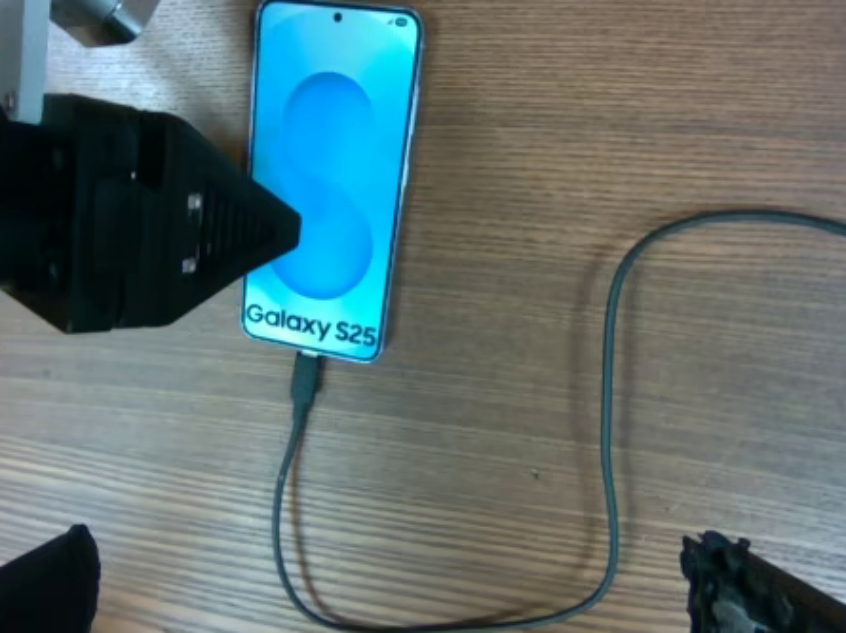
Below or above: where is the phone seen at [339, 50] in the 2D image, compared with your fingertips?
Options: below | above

above

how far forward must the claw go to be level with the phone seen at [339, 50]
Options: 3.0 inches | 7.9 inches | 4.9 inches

7.9 inches

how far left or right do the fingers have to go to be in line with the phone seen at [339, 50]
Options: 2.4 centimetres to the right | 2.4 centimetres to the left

2.4 centimetres to the left

